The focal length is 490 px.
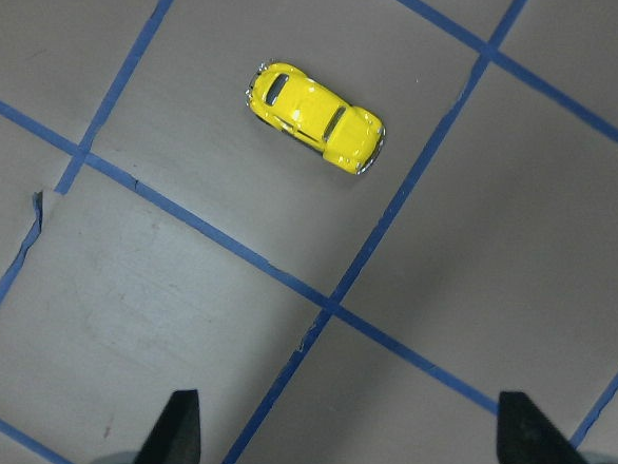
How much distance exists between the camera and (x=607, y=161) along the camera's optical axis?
40.0cm

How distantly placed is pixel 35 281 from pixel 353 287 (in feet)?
0.880

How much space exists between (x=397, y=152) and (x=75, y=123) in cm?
26.4

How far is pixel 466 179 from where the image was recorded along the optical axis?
1.320 ft

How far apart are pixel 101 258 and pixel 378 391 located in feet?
0.851

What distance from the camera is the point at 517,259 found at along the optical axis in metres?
0.409

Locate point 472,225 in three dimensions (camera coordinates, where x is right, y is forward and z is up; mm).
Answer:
(136, 406, 6)

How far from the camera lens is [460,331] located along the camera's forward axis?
0.415m

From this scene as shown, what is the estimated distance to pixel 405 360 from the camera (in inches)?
16.45

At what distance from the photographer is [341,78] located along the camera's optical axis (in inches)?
15.56

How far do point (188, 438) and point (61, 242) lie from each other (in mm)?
329

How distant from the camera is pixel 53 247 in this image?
0.408 m

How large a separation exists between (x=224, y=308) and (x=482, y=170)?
0.798ft

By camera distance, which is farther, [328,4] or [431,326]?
[431,326]

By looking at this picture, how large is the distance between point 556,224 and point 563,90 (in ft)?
0.357

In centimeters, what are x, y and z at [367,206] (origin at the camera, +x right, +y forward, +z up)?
(4.8, 40.5, 2.1)

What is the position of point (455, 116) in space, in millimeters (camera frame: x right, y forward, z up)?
(119, 397, 94)

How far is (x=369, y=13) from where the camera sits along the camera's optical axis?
1.277ft

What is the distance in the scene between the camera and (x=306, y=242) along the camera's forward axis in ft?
1.338

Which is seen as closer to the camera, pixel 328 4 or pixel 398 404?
pixel 328 4
